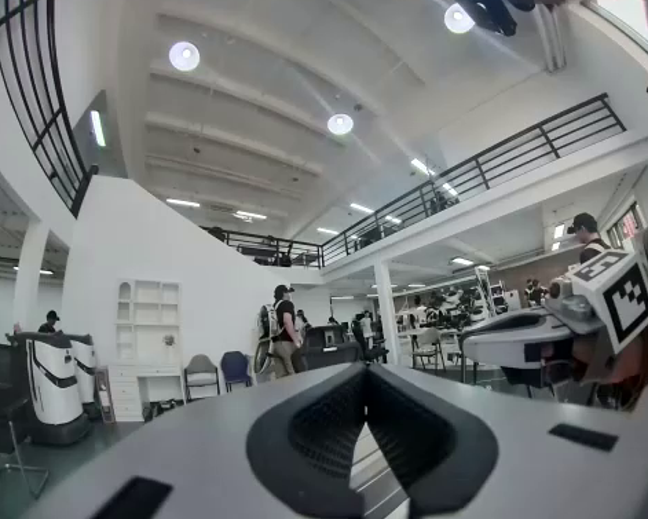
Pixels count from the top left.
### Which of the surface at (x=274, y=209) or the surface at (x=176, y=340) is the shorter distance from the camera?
the surface at (x=176, y=340)

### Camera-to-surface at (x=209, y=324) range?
about 3.14 m

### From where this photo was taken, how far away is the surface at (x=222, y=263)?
about 3.60 m

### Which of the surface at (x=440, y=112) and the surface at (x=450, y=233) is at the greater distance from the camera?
the surface at (x=440, y=112)

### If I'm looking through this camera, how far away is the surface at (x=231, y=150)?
about 5.41 m

